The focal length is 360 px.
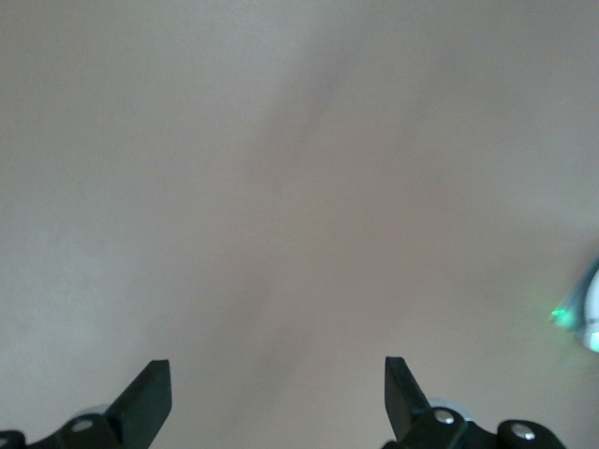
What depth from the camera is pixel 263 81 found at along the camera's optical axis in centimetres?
32.0

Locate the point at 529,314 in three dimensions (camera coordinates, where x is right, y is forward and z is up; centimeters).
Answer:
(29.4, 46.6, -11.2)

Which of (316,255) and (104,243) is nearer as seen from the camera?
(104,243)

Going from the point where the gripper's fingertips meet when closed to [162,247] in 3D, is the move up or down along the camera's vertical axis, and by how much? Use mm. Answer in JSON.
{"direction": "up", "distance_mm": 45}

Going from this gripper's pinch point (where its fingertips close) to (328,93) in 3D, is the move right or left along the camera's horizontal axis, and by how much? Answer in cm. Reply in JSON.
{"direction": "right", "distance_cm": 3.4}

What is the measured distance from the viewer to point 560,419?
1.740 ft

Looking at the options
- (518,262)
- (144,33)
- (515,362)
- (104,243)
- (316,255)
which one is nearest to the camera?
(144,33)

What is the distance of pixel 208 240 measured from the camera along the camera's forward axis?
1.116 feet

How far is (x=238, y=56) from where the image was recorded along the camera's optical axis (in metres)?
0.310

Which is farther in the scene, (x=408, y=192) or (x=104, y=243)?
(x=408, y=192)

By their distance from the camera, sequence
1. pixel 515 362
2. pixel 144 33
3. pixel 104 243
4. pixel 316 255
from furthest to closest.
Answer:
pixel 515 362 → pixel 316 255 → pixel 104 243 → pixel 144 33

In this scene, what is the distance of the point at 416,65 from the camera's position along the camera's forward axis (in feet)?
1.154

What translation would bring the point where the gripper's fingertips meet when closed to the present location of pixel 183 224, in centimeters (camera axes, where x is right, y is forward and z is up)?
(-9.8, 16.7, 6.6)

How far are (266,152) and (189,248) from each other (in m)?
0.114

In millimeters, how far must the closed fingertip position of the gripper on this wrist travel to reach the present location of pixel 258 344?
224

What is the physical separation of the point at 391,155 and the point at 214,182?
177 millimetres

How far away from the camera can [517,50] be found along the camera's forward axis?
37.5 centimetres

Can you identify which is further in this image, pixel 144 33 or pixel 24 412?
pixel 24 412

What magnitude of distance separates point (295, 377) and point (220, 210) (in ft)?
0.663

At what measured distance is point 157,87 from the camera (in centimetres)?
30.1

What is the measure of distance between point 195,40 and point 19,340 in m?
0.302

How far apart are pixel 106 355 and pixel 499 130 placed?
46.3cm

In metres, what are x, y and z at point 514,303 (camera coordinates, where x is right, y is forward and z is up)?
(0.268, 0.455, -0.095)

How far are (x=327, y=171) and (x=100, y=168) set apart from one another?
20.1 cm

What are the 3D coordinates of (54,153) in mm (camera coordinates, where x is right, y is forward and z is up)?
(-202, 293, 61)

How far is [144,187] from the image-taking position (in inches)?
12.43

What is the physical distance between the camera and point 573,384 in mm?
521
